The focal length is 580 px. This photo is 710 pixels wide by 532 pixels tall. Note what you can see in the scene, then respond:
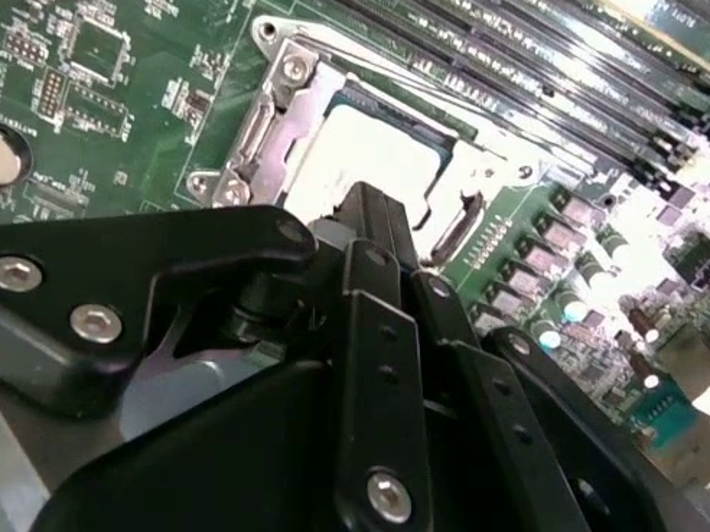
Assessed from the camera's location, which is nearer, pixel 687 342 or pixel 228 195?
pixel 228 195

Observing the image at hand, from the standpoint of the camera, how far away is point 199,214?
101 mm

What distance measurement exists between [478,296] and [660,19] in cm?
10.5

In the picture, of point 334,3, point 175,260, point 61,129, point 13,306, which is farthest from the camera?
point 61,129

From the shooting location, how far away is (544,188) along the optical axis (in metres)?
0.195

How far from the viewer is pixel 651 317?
22.1cm

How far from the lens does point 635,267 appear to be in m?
0.210

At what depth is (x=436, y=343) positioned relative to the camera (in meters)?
0.106

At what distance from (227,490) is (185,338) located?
0.043 m

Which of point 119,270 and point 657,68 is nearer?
point 119,270

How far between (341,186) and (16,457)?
0.136 m

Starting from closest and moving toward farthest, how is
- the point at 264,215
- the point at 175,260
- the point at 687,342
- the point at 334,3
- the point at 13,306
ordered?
the point at 13,306 < the point at 175,260 < the point at 264,215 < the point at 334,3 < the point at 687,342

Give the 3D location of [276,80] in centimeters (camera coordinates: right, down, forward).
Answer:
(-2.4, -5.7, 17.4)

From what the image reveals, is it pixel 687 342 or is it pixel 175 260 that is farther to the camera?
pixel 687 342

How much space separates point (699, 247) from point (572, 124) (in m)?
0.067

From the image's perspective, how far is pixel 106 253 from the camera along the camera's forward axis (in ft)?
0.266

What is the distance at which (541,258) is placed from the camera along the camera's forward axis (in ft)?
0.661

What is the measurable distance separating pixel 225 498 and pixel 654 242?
0.190 metres

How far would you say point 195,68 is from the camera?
0.176 meters

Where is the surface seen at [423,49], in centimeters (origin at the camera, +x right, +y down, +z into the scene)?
(2.0, -6.5, 17.1)

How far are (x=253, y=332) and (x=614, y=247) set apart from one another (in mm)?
142

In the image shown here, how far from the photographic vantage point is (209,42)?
0.172 m

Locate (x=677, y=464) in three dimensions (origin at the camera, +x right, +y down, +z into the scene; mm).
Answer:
(125, 77, 228)
